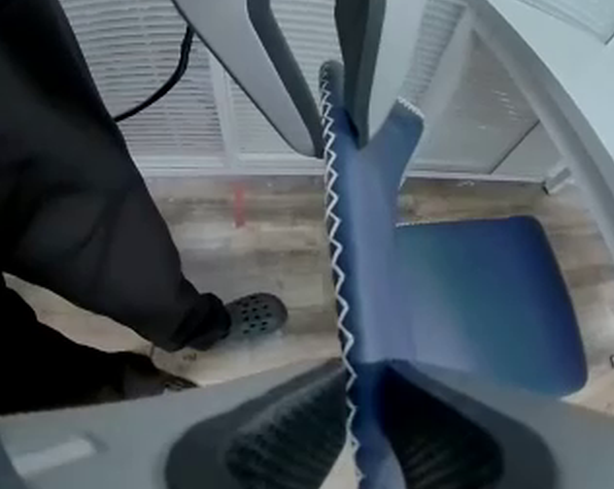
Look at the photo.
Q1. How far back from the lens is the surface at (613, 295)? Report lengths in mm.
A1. 948 mm.

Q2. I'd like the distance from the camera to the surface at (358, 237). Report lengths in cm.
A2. 13 cm.

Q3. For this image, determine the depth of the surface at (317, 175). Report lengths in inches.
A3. 44 in.

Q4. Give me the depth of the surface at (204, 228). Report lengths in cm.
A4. 100 cm.

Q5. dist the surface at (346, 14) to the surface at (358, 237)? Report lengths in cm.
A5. 11 cm.

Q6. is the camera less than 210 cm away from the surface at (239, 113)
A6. Yep.

